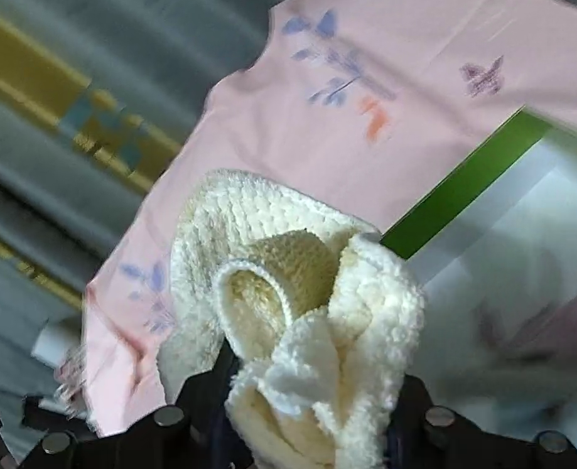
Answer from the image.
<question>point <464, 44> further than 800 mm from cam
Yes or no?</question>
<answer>no</answer>
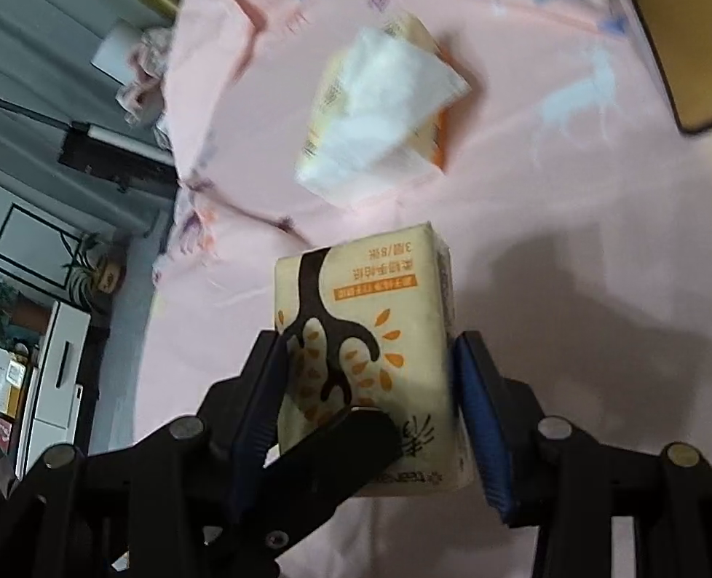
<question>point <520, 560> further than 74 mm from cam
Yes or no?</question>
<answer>yes</answer>
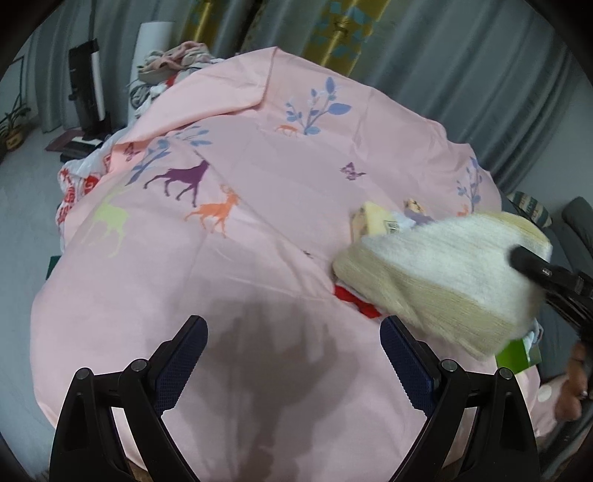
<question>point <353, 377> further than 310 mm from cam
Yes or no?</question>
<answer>no</answer>
